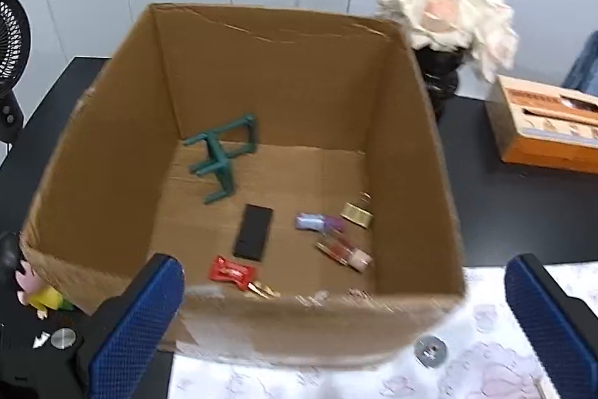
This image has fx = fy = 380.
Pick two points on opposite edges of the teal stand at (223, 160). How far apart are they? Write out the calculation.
Actual size ≈ 8.7 cm
Edges: (192, 173), (256, 147)
Size in pixels = √((256 − 192)² + (173 − 147)²) = 69 px
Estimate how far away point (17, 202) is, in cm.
38.3
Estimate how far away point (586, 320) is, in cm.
7.1
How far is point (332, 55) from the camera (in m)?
0.39
